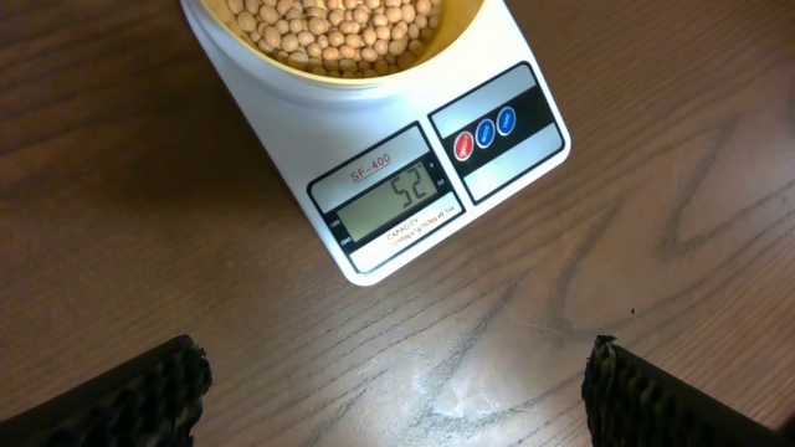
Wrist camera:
How far apart sideways are the gripper tips and the scale at (401, 157), and in what direction (meters)?
Answer: 0.001 metres right.
Is the display at (406, 190) positioned less than 0.06 metres from the arm's fingertips? Return a boolean.
Answer: False
Tell me how much farther the gripper must advance to line up with the scale at (401, 157). Answer in meters.
Answer: 0.133 metres.
What is the up/down distance the TCP must travel in the tool frame to align with the scale at (401, 157) (meters)?
Answer: 0.011 metres up.
